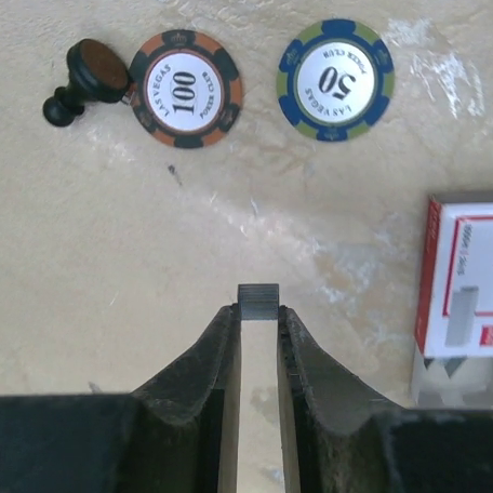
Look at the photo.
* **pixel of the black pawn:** x=83, y=79
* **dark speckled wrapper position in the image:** not visible
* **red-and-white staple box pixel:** x=478, y=276
